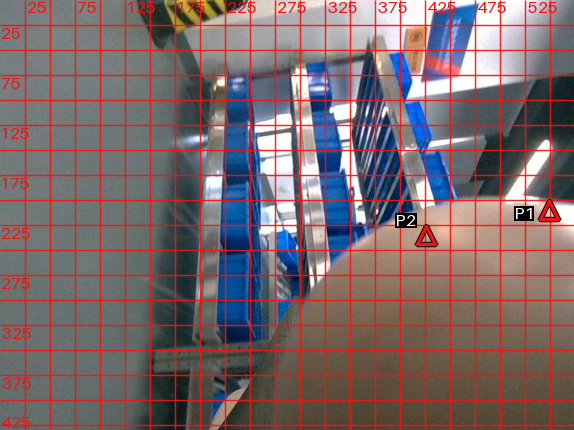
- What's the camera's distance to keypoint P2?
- It's roughly 0.076 meters from the lens.
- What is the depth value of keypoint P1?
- The camera is 0.073 meters from keypoint P1.
